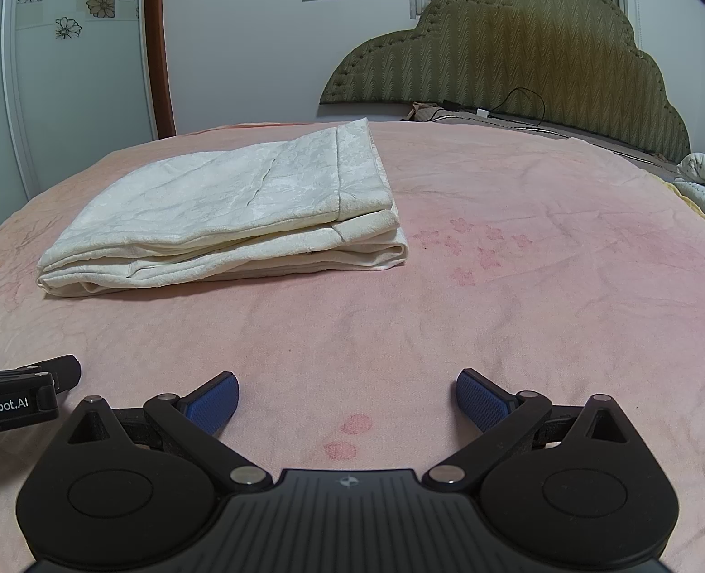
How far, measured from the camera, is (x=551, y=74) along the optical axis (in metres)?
1.096

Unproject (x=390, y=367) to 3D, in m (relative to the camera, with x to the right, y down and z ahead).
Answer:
(0.019, 0.039, 0.162)

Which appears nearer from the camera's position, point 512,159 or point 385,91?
point 512,159

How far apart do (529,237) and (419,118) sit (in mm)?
1087

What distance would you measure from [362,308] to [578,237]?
232mm

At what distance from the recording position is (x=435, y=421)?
137mm

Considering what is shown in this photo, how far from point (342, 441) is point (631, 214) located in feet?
1.533

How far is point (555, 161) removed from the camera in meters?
0.478

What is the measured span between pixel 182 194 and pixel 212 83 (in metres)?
1.348

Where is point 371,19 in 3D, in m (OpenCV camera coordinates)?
(0.076, -1.099, 1.079)

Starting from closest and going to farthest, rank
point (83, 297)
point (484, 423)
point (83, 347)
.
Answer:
point (484, 423), point (83, 347), point (83, 297)

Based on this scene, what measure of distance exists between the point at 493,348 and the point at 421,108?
49.74 inches

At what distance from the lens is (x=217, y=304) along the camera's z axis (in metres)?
0.198

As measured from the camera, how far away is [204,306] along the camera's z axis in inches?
7.69

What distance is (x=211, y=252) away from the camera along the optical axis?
0.206 m

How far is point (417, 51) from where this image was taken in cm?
113.0

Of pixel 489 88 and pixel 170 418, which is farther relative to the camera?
pixel 489 88

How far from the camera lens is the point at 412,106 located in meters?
1.239

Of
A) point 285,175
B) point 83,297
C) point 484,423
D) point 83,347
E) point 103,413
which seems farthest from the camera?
point 285,175

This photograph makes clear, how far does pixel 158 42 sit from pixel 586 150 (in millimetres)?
1682

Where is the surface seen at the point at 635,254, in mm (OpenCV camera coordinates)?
(287, -36, 254)

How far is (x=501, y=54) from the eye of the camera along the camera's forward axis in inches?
42.70
